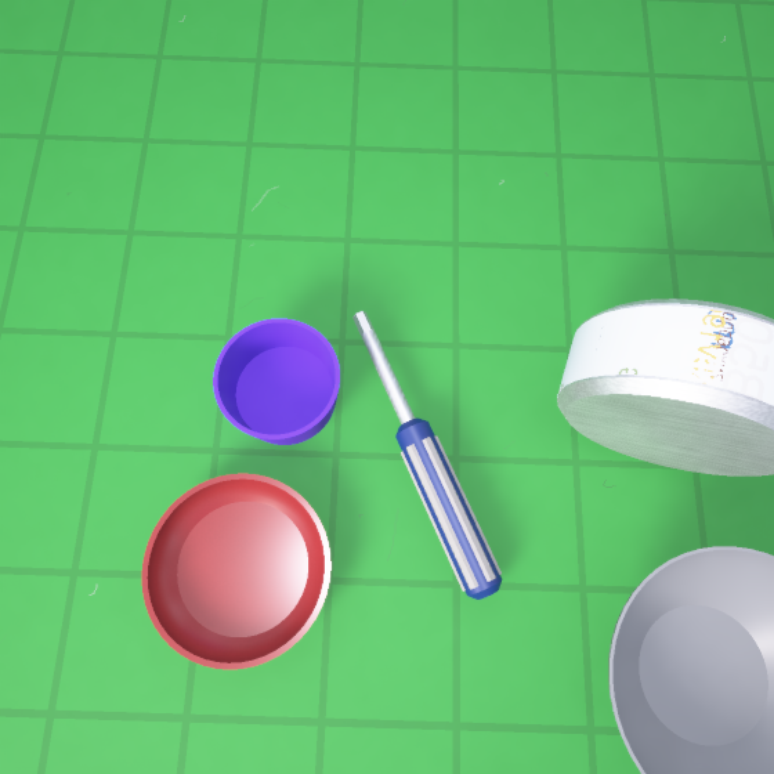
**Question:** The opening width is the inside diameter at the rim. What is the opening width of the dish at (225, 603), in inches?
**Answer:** 2.6

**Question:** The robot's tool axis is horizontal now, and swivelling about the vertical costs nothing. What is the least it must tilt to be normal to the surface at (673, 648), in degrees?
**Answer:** 90

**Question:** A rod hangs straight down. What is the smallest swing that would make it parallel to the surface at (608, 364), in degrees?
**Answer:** 34

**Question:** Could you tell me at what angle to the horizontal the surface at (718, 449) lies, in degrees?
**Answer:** 90

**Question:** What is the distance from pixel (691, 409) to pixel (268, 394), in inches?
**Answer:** 6.3

